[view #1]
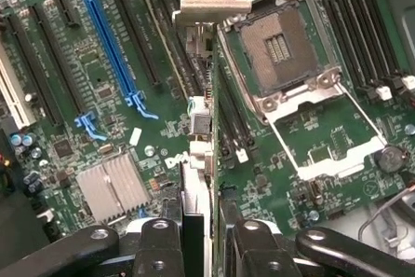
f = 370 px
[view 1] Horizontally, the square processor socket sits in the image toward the right.
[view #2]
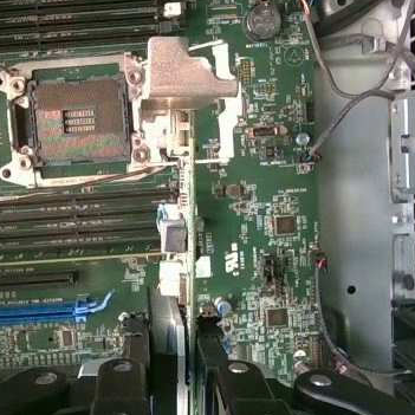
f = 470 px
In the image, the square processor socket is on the left.
